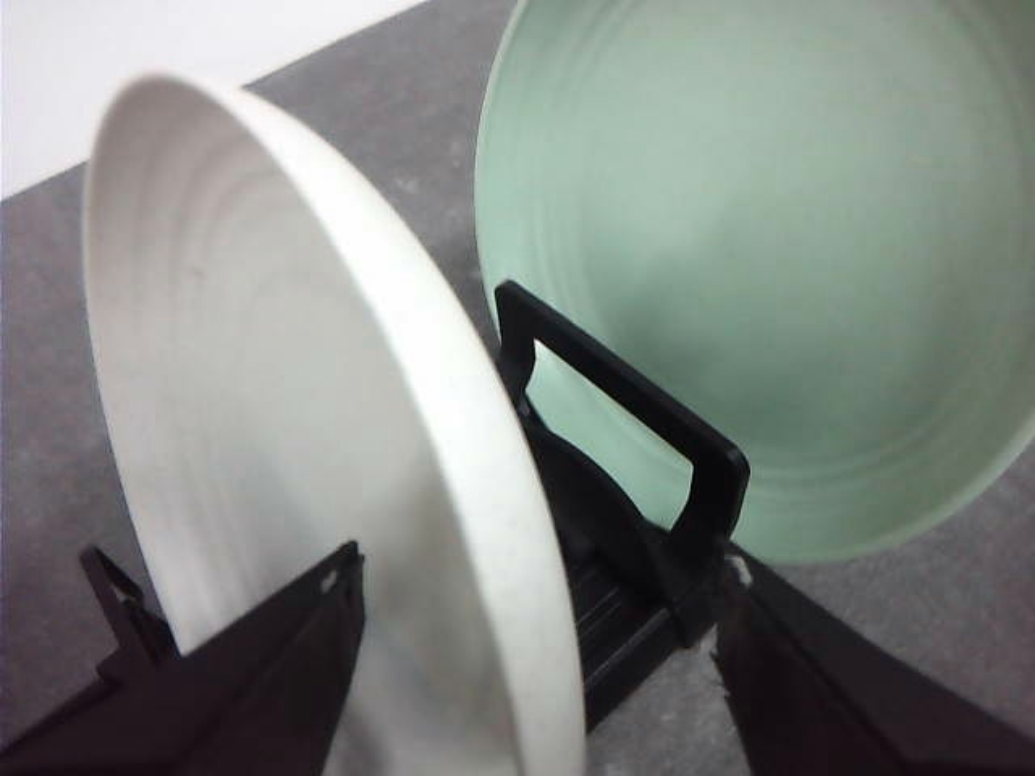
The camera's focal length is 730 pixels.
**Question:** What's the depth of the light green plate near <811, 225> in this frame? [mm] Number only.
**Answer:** 218

